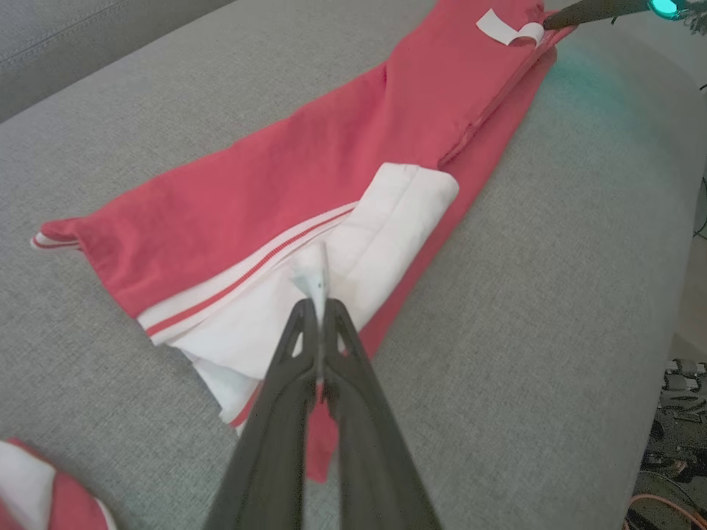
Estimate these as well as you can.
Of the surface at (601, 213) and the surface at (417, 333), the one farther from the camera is the surface at (601, 213).
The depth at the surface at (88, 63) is 15.6 inches.
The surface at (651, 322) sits 9.7 inches from the camera.
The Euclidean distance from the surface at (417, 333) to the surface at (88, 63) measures 19.1 inches.
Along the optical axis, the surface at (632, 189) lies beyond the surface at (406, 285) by 3.8 inches.
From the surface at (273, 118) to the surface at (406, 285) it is 6.0 inches.
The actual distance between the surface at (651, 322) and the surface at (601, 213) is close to 3.3 inches.
